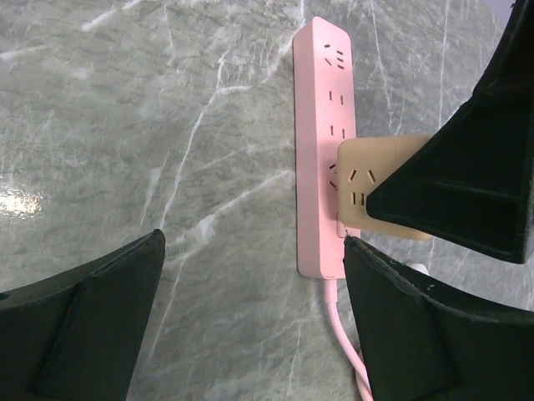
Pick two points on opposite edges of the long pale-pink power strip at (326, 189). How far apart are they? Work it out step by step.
Real span ~ 24.8 cm
Opposite edges: (316, 17), (335, 334)
Span in pixels = sqrt((335 - 316)**2 + (334 - 17)**2) = 318 px
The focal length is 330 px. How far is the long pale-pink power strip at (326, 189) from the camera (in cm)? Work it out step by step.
Distance from the camera = focal length * real span / span in pixels = 330 * 24.8 / 318 = 25.7 cm
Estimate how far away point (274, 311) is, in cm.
22.7
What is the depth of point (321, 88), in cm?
24.4
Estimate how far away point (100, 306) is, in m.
0.09
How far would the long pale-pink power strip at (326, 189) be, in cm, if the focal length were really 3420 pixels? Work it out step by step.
Distance from the camera = focal length * real span / span in pixels = 3420 * 24.8 / 318 = 266.7 cm
